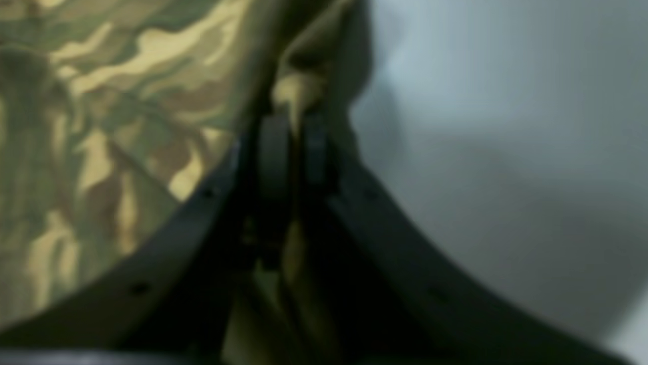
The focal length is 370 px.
The point at (425, 25) sits 123 mm from the camera.
Taking depth into account, the point at (366, 128) and the point at (577, 64) are 62 mm apart.
From where the picture was taken, the point at (577, 64) is about 110 mm away.
The distance between the camera and the point at (622, 132) comes out to 107 mm.
From where the picture was taken, the point at (483, 189) is about 116 mm away.
The photo places the point at (341, 11) at a depth of 123 mm.
